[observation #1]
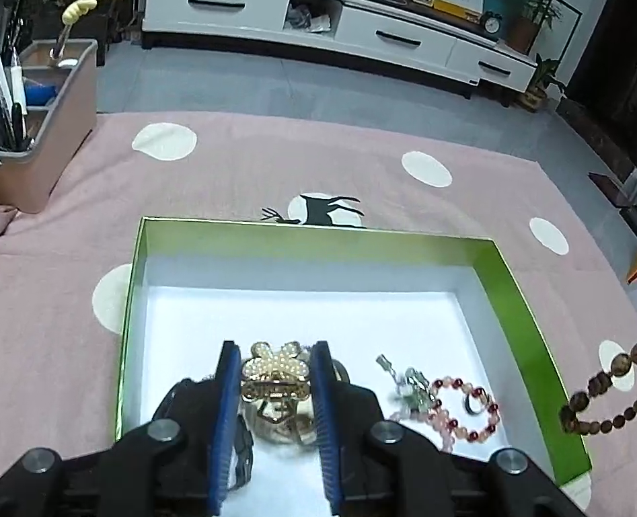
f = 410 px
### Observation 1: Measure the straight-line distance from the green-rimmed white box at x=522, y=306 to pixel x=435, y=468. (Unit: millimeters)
256

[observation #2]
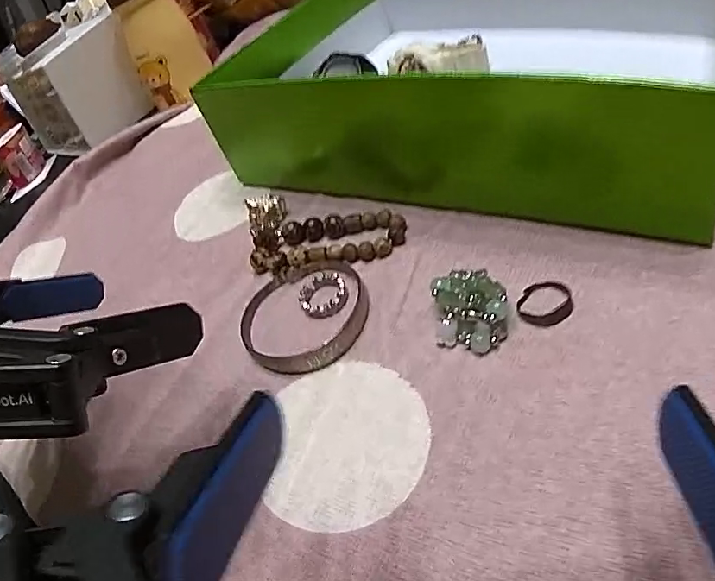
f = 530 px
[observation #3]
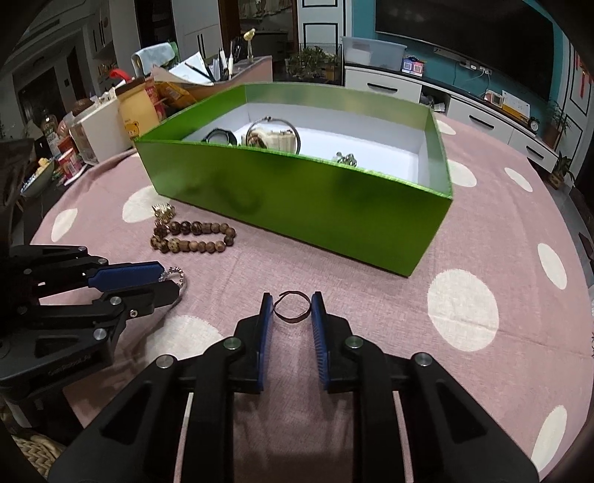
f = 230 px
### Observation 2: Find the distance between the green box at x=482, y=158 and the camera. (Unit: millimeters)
210

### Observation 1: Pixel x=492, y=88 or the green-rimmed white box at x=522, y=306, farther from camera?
pixel x=492, y=88

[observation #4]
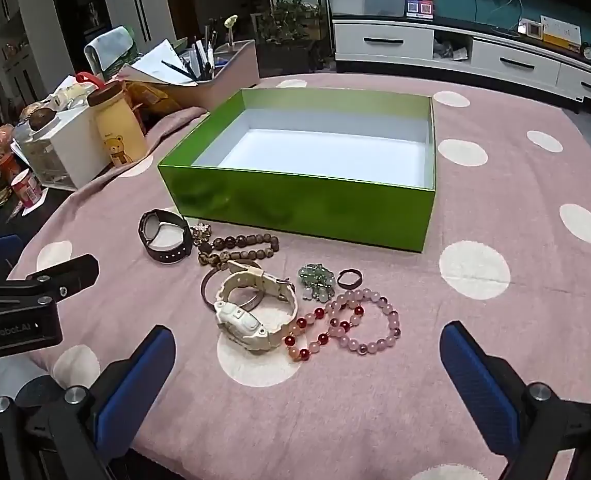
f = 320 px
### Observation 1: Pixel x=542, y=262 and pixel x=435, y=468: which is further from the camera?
pixel x=542, y=262

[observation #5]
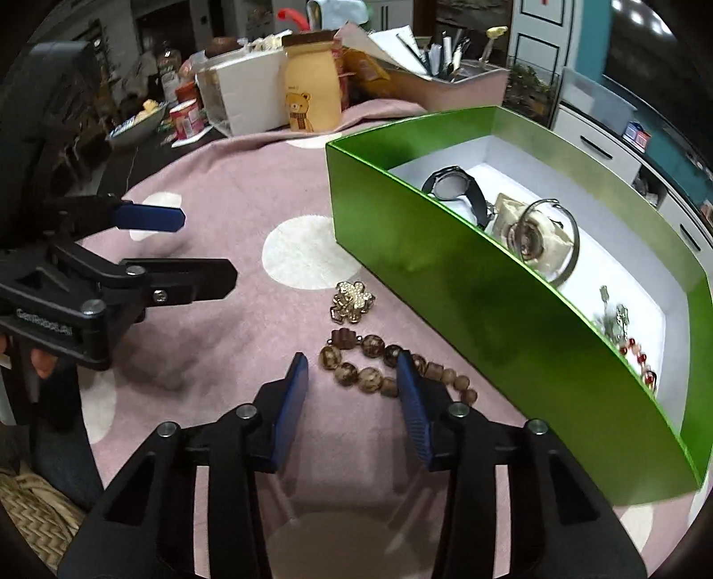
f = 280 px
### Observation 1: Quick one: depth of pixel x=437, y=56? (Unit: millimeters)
1809

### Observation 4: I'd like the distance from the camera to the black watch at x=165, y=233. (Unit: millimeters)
348

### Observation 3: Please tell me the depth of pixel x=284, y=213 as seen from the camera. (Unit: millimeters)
158

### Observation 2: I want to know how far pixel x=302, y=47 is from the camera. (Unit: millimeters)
345

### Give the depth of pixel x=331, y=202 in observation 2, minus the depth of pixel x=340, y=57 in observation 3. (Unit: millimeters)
-1148

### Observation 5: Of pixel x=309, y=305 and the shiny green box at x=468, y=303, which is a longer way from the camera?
pixel x=309, y=305

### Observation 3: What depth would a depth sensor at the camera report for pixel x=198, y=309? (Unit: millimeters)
142

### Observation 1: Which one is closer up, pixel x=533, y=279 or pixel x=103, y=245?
pixel x=103, y=245

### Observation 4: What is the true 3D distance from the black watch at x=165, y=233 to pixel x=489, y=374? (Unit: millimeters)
346

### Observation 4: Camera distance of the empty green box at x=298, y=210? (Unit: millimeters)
291

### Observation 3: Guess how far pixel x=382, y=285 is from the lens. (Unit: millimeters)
149

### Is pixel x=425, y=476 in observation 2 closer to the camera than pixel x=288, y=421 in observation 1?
Yes

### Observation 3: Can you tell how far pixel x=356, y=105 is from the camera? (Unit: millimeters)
251

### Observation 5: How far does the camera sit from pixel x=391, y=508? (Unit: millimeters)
93

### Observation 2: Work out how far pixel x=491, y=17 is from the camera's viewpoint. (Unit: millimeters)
355

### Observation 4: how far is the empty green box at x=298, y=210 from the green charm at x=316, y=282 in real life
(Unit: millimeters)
70

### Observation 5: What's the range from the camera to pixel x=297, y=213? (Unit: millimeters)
207

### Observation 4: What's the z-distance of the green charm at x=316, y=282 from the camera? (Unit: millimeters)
266

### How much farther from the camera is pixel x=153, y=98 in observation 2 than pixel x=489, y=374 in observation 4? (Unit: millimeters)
405

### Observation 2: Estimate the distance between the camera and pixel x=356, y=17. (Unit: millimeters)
379

